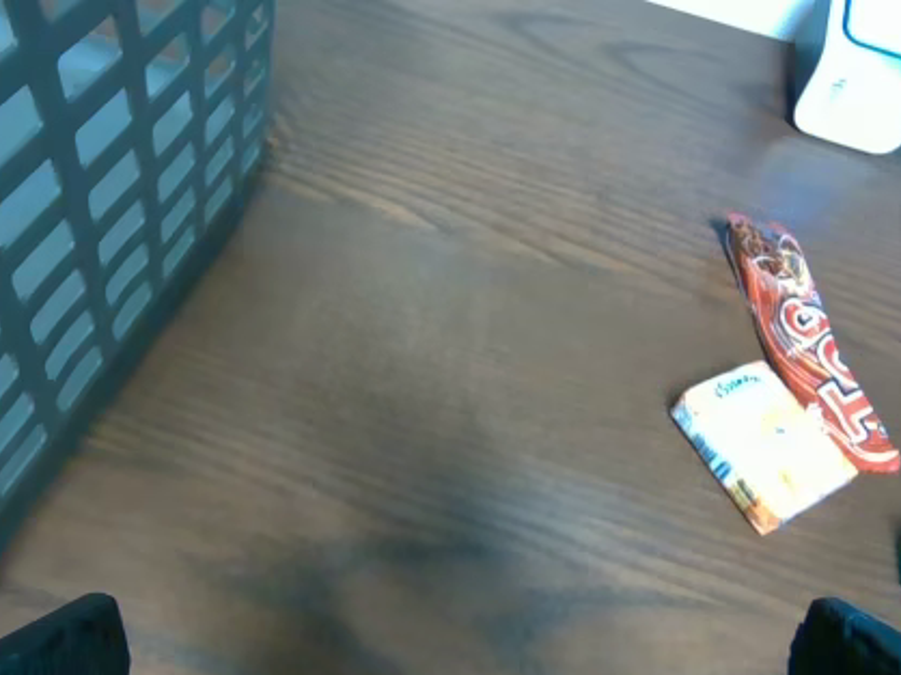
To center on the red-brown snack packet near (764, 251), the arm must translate right.
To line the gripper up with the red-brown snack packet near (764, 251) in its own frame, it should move 7.2 inches to the right and 1.4 inches down.
